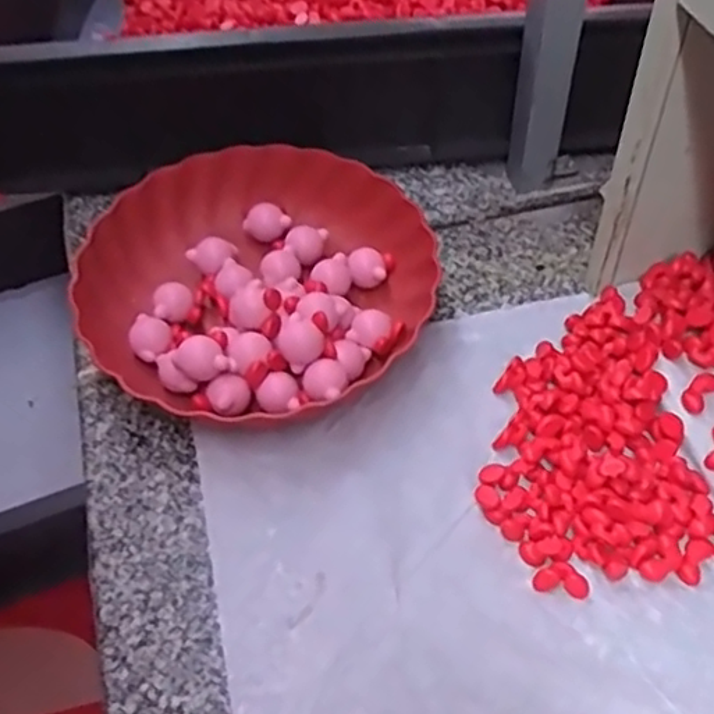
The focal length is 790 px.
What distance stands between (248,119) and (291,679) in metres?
0.465

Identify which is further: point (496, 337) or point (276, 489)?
point (496, 337)

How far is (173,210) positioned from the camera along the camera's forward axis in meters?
0.637

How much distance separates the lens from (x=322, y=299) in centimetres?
53.1

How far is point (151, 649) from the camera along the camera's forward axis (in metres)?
0.436

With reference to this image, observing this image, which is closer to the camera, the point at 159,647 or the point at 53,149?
the point at 159,647

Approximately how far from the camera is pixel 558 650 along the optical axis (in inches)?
16.65

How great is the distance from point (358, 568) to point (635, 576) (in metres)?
0.164

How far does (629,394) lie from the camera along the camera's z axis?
0.500m

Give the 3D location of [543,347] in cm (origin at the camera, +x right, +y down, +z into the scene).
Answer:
(13.2, -0.6, 55.1)

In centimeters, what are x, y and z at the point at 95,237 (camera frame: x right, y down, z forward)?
(-18.6, -8.4, 58.4)

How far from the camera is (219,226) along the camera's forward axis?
64.1cm

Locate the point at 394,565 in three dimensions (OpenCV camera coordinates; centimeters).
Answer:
(2.2, 12.4, 45.7)

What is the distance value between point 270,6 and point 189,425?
17.79 inches

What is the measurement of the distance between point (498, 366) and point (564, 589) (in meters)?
0.169

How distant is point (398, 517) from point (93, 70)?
380 millimetres

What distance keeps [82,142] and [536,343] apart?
1.249ft

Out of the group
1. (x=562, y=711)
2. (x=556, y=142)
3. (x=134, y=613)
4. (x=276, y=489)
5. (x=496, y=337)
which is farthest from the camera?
(x=556, y=142)

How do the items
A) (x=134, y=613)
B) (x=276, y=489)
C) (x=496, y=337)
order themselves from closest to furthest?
(x=134, y=613) < (x=276, y=489) < (x=496, y=337)

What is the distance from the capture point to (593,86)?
613 millimetres

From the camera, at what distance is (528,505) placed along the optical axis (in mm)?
474

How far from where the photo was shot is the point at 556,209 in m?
0.657

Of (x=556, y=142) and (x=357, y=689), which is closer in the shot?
(x=357, y=689)
